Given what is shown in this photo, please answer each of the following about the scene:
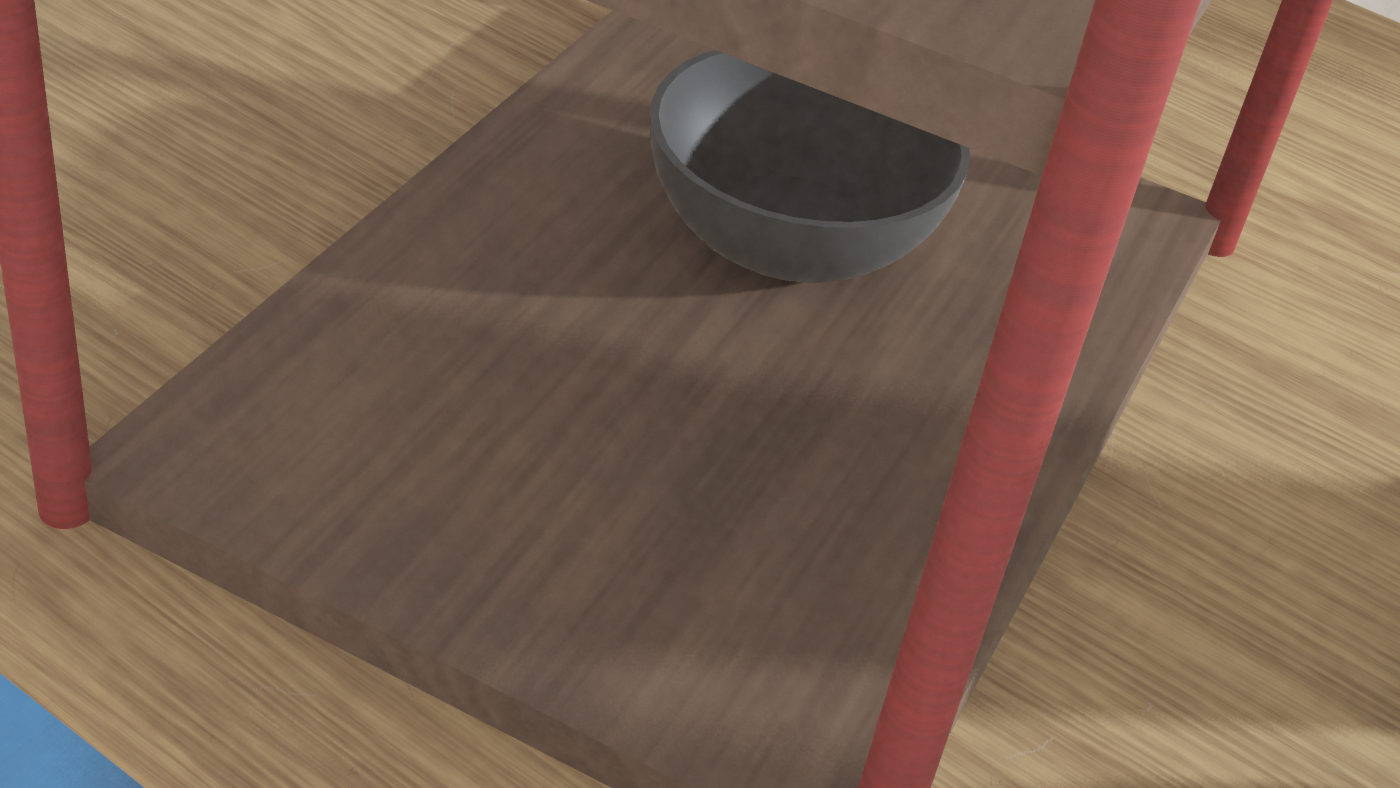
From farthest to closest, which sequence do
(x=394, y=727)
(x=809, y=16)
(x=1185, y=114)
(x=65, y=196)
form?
(x=1185, y=114) → (x=65, y=196) → (x=394, y=727) → (x=809, y=16)

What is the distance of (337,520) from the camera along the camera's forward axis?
52.9 cm

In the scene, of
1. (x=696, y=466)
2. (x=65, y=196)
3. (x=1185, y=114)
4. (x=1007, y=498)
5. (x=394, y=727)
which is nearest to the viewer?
(x=1007, y=498)

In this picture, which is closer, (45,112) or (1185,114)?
(45,112)

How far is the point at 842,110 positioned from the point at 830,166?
20 millimetres

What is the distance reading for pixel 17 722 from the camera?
1.220 meters

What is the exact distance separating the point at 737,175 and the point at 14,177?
0.914 feet

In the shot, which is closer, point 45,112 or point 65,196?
point 45,112

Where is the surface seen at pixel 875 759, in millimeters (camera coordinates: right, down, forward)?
(40, 83, 427)

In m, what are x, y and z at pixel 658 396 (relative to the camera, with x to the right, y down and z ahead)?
(-0.013, 0.001, 0.584)

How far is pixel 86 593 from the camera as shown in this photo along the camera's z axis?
518 millimetres

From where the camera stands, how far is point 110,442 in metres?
0.540

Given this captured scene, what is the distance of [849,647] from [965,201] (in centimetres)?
22.3

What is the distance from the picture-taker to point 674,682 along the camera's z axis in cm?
50.1

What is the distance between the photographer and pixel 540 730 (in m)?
0.493

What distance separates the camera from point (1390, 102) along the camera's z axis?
80.6 cm

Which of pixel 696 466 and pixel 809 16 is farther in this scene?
pixel 696 466

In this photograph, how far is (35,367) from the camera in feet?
1.621

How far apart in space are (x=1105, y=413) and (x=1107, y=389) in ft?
0.040

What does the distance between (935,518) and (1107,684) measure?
68mm

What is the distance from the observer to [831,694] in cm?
50.5

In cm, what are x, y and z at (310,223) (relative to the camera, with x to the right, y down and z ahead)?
(-13.4, -5.9, 65.1)

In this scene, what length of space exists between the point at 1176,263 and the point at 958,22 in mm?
361
